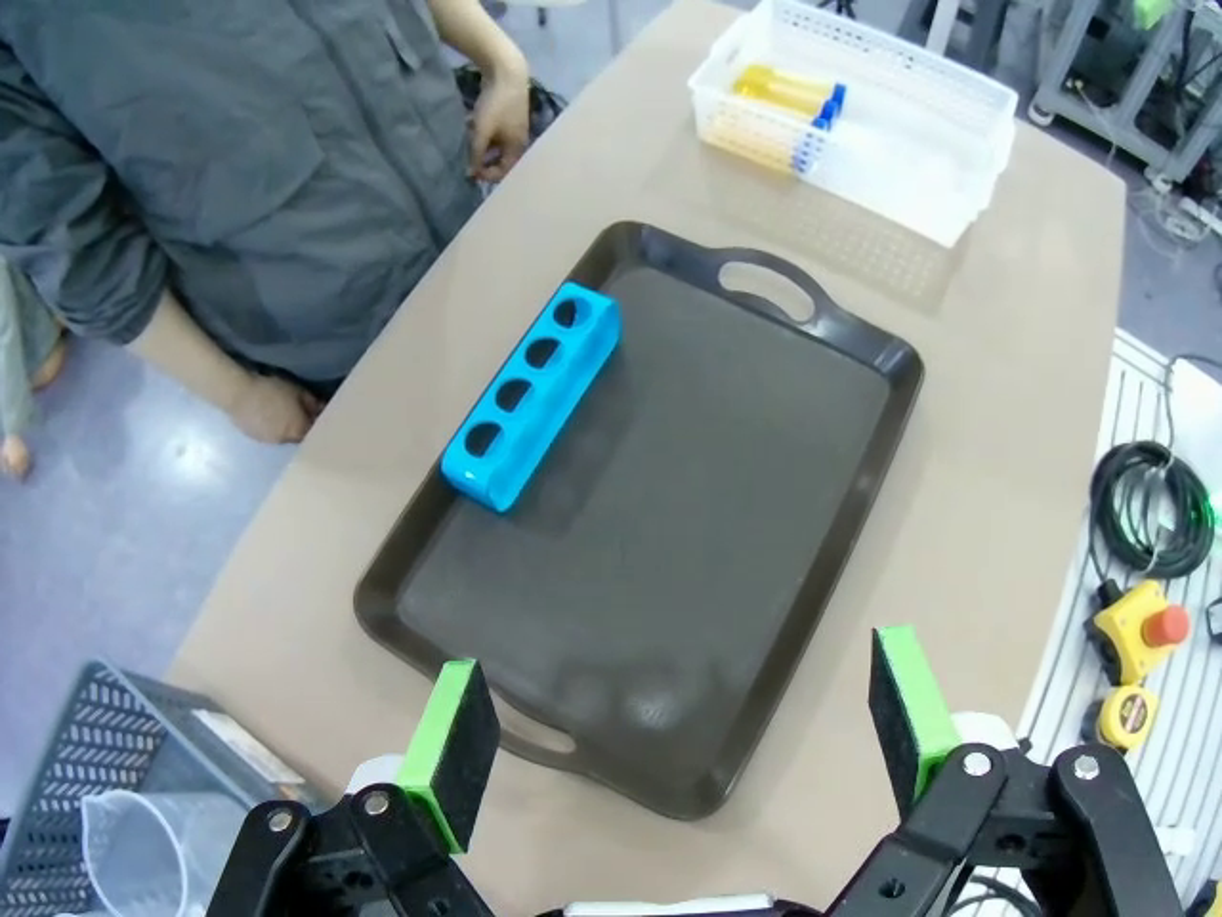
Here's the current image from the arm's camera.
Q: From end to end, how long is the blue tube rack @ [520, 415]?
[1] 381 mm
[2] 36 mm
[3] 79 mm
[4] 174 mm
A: [4] 174 mm
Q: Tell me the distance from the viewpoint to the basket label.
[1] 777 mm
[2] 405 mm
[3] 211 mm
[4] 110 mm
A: [2] 405 mm
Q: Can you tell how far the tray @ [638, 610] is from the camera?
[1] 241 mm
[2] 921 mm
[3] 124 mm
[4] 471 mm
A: [4] 471 mm
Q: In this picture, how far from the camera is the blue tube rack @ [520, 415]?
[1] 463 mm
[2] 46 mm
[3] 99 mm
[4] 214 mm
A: [1] 463 mm
